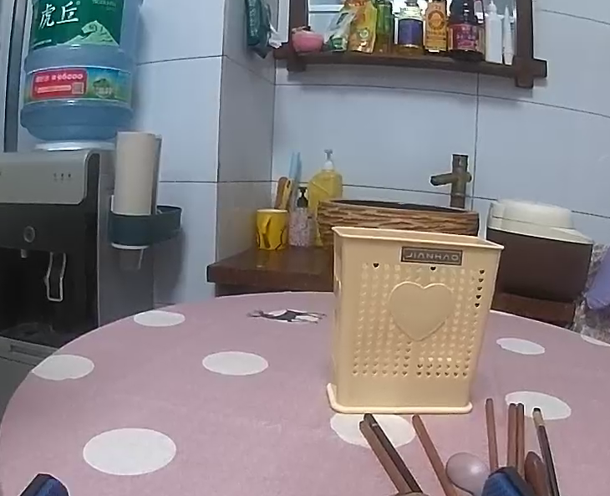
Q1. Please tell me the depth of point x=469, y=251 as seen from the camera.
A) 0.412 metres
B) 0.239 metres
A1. A)

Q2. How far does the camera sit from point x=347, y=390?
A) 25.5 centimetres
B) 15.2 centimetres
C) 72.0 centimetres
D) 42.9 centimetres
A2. D)

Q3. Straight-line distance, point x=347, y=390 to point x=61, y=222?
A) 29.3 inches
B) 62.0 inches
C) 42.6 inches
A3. A)

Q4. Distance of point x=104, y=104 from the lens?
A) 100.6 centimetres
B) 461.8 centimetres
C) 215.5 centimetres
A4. A)

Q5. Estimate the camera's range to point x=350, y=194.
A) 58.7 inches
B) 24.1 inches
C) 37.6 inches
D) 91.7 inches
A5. A)

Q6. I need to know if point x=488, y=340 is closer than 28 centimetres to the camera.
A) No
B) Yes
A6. A)

